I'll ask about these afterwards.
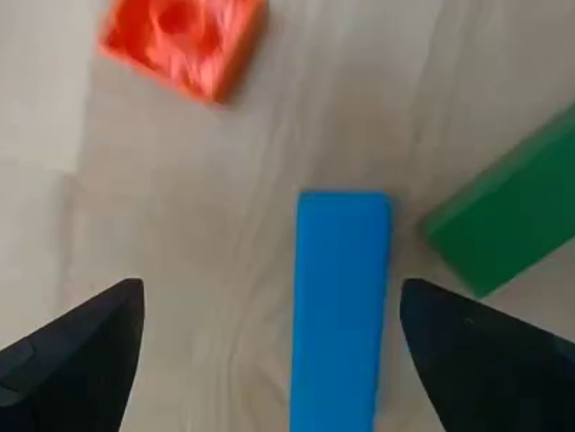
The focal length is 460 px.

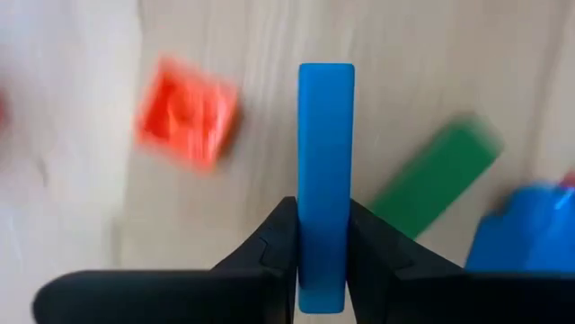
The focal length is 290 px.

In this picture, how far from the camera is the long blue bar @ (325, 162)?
8.1 cm.
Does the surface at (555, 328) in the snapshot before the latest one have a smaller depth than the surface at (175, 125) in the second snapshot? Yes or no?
No.
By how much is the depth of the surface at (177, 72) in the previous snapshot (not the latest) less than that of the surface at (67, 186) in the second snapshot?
2.1 cm.
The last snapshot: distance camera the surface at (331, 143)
8.0 cm.
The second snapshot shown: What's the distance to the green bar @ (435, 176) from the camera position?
12.8 cm.
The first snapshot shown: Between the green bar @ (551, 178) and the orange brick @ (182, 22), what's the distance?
10.0 cm.
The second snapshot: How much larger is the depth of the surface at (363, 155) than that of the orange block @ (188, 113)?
2.6 cm.
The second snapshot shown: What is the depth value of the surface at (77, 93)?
13.0 cm.
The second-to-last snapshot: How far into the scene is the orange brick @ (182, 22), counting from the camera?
11.1 cm.
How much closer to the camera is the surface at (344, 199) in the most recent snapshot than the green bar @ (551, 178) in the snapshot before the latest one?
4.2 cm.
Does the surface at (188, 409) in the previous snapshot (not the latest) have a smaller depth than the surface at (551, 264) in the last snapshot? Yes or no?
No.
